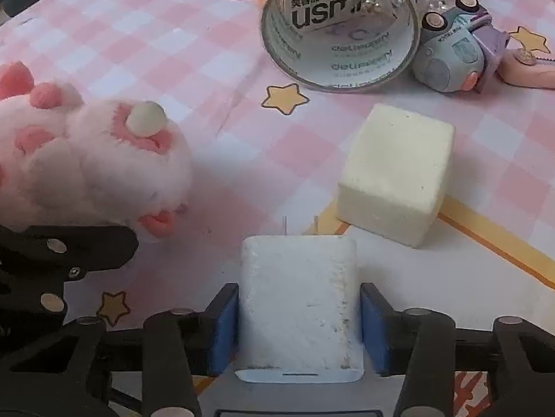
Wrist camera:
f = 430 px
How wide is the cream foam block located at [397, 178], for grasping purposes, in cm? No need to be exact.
4
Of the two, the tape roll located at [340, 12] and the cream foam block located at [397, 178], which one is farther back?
tape roll
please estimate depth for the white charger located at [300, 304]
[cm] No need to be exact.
13
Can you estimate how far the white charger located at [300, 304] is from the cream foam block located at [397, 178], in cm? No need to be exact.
7
